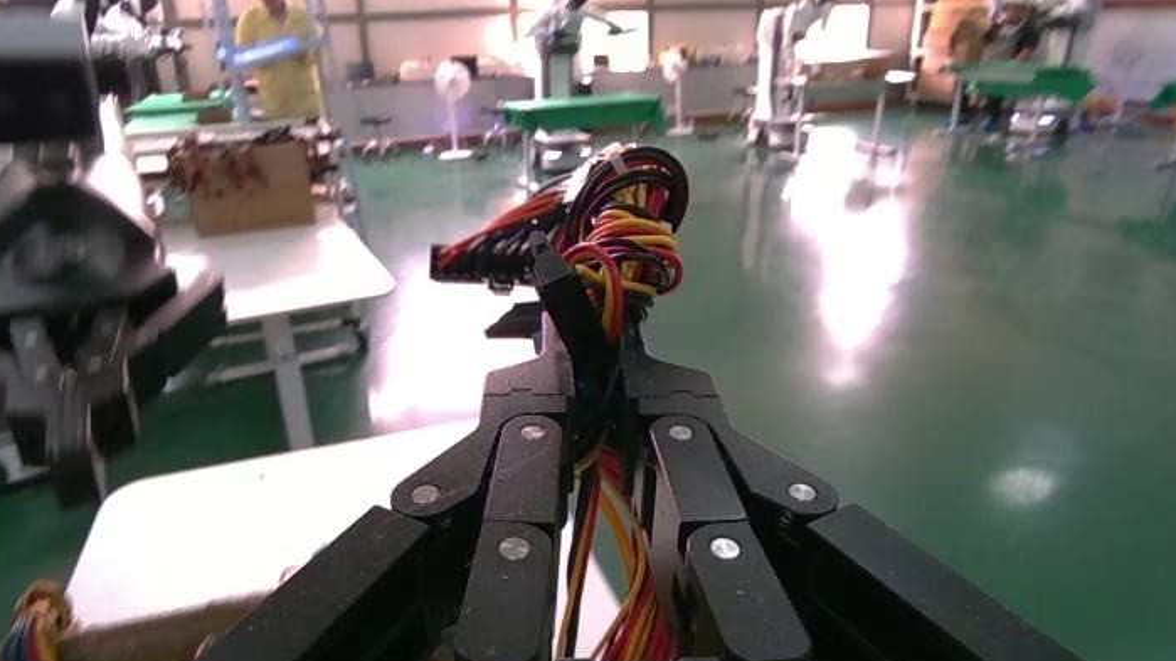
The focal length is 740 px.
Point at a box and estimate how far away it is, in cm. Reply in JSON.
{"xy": [244, 184], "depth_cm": 239.2}
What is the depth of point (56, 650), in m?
0.397
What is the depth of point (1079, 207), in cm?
440.9
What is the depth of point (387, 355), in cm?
289.9
